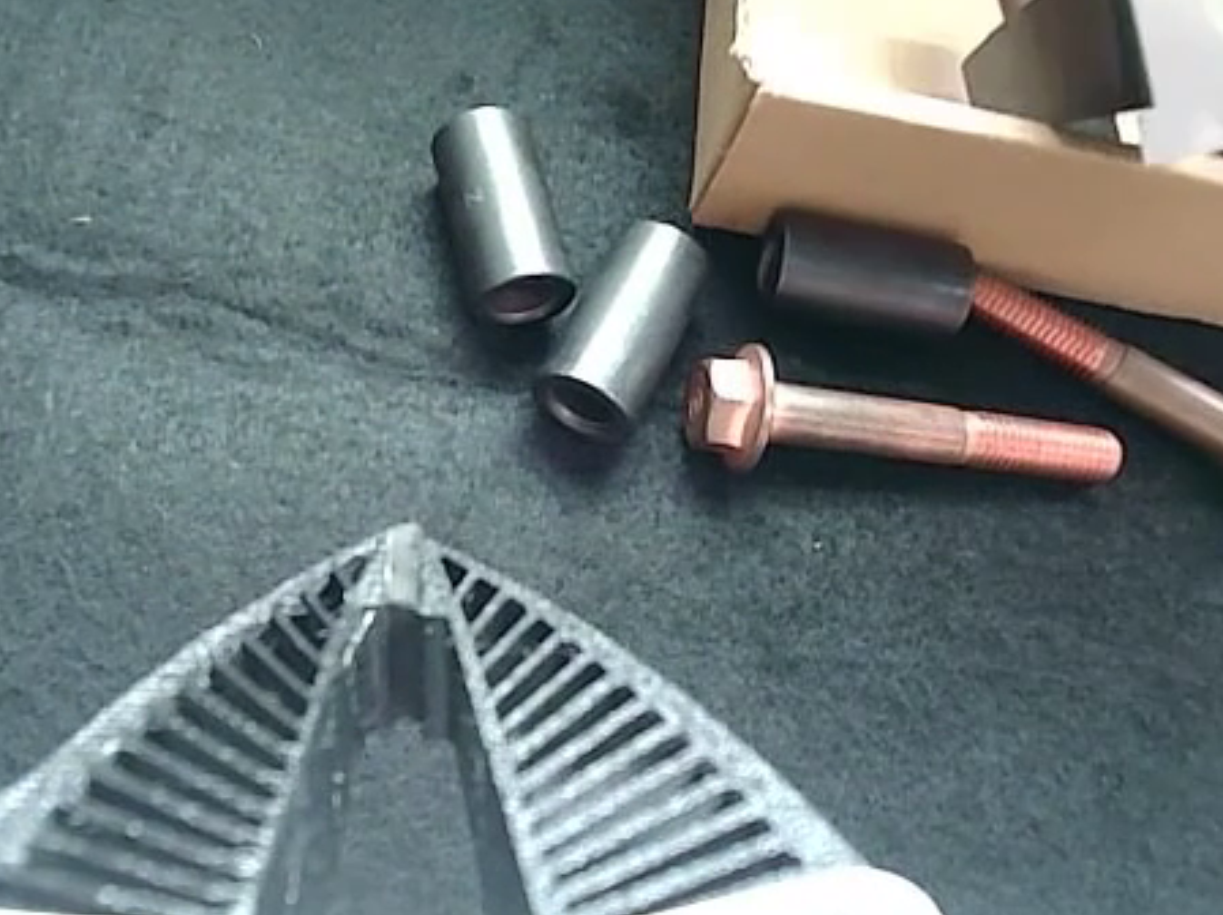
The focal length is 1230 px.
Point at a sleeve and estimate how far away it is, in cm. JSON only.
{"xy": [867, 273], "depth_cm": 19.6}
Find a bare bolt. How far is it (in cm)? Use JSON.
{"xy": [900, 426], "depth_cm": 18.9}
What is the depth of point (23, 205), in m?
0.19
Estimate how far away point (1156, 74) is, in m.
0.17
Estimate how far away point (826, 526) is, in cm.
19.0
